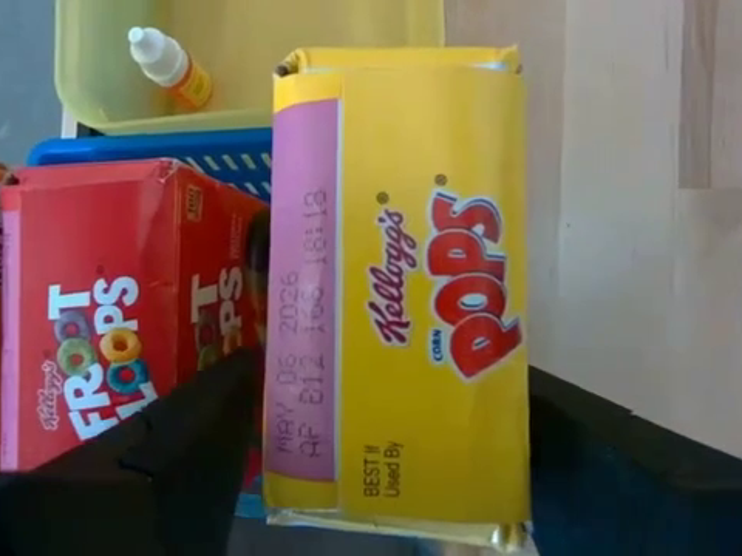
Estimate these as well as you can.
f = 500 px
Query: wrist view, fingers at the yellow tray at pixel <238, 33>, up or down? Reply in plain English.
Result: Shift up, then it points at the yellow tray at pixel <238, 33>.
Query: Sighting down the gripper, is the blue basket at pixel <229, 155> within 0.9 in of that line? Return a boolean.
Result: False
Query: Align with the yellow tray at pixel <238, 33>: left or right? Reply in plain English.
Result: For the yellow tray at pixel <238, 33>, it's left.
Query: how far in front of the tool tip is the yellow tray at pixel <238, 33>, along the approach
I need it in inches. Round it. Reply in plain English.
Result: Around 6 in to go.
Query: How far are the gripper fingertips from the red box at pixel <136, 238>? I need it in inches. Round it. Reply in plain English.
Result: Estimated at 2 in.
